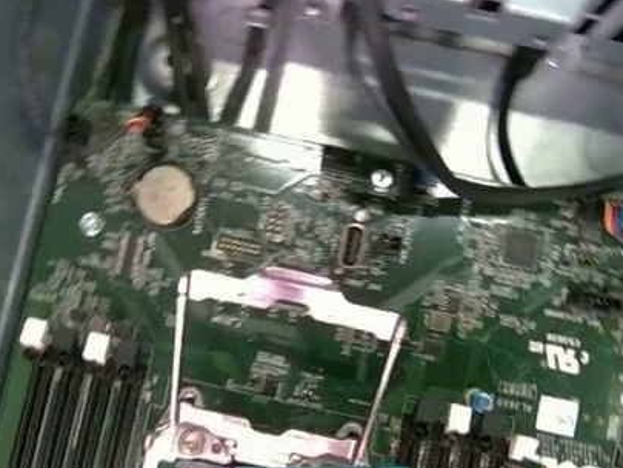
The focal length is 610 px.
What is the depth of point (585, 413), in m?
0.20
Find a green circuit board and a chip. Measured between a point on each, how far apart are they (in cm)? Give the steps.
Green circuit board: at (531, 311), depth ≈ 20.8 cm
Chip: at (522, 242), depth ≈ 20.9 cm
Difference in the image plane ≈ 2.4 cm
Depth difference = 20.9 - 20.8 = 0.1 cm
Total distance = sqrt(difference in the image plane^2 + depth difference^2) = sqrt(2.4^2 + 0.1^2) = 2.4 cm
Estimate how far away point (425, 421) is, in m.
0.19
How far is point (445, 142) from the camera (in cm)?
22.6
